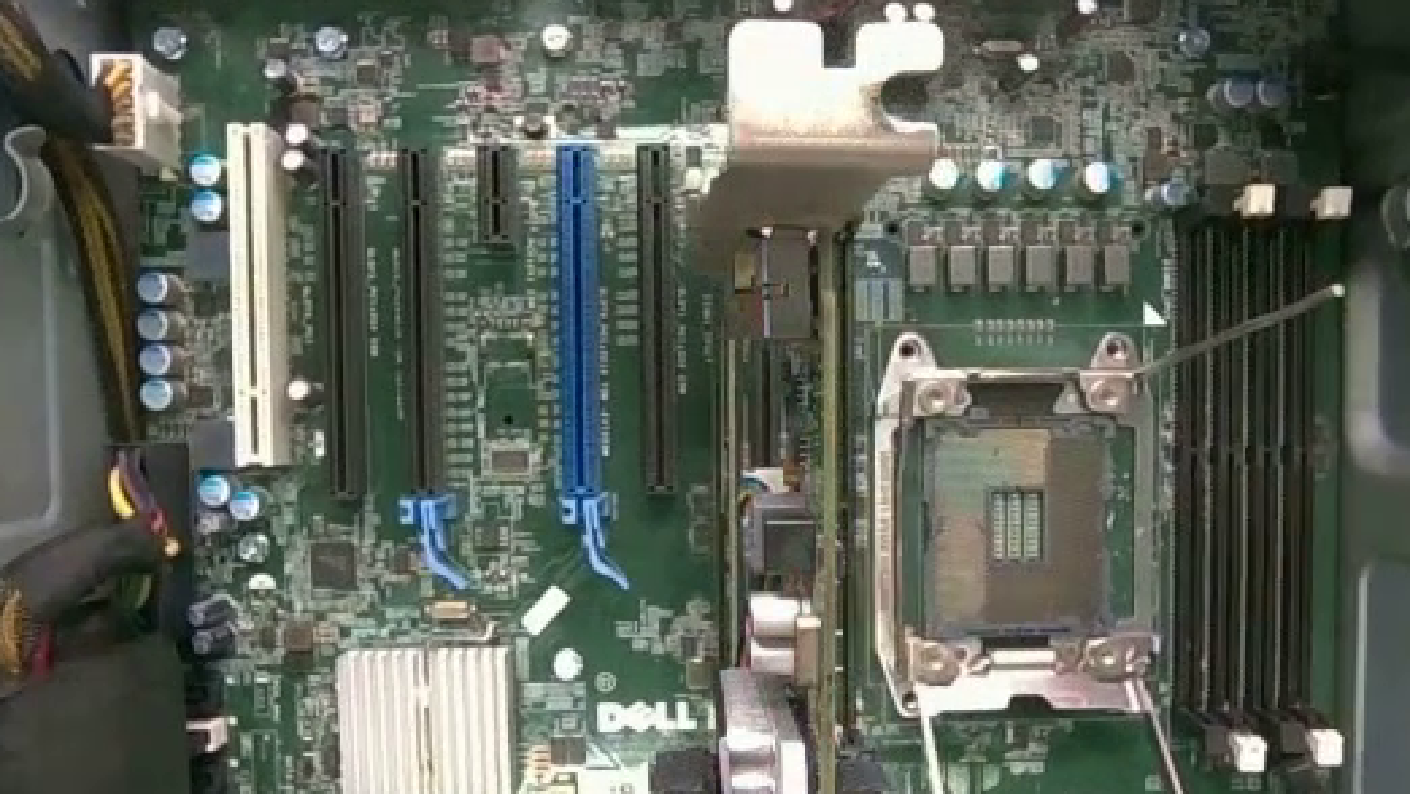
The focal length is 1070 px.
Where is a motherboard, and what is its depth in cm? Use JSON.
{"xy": [511, 449], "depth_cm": 28.0}
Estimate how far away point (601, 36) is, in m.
0.279
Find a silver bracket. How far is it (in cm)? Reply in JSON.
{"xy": [31, 206], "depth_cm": 23.0}
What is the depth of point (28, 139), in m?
0.230
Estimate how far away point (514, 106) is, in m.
0.278
